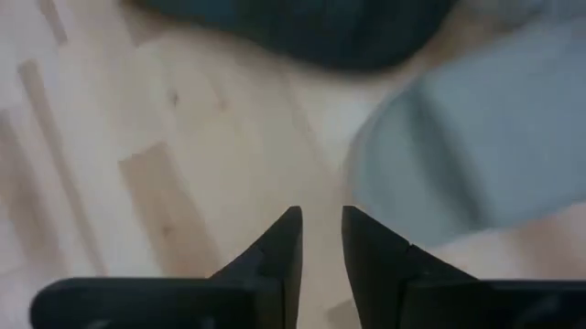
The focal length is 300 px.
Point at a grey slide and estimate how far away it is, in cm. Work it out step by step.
Location: (469, 165)
Endpoints: (453, 62), (510, 226)
Size in pixels = sqrt((510 - 453)**2 + (226 - 62)**2) = 174 px
Actual size ~ 9.5 cm
Depth = focal length * actual size / size in pixels = 300 * 9.5 / 174 = 16.4 cm
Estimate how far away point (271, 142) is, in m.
0.209
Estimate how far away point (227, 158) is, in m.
0.209
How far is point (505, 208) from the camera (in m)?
0.150
